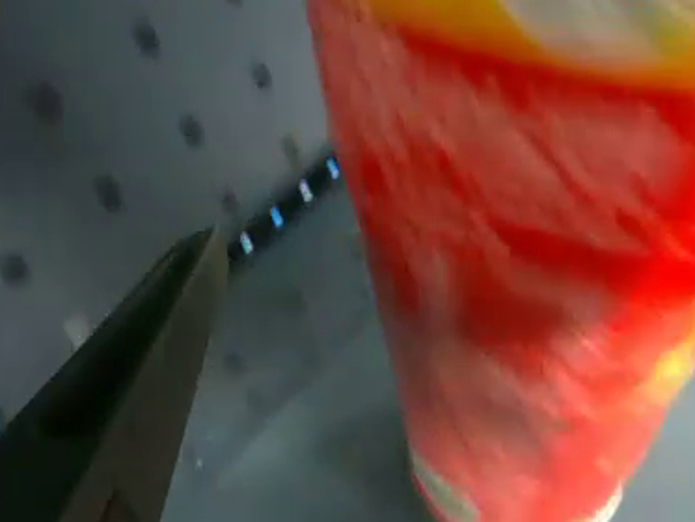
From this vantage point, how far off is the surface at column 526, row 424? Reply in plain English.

Somewhere near 3.6 in.

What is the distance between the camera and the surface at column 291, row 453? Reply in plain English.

I'd estimate 8.2 in.

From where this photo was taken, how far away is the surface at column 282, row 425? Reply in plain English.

8.4 in or so.

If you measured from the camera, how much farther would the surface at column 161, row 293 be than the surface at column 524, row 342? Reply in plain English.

Something like 1.1 in.

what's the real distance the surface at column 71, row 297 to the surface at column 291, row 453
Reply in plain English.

Best guess: 3.6 in.

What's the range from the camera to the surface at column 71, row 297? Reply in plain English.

It's roughly 6.0 in from the lens.

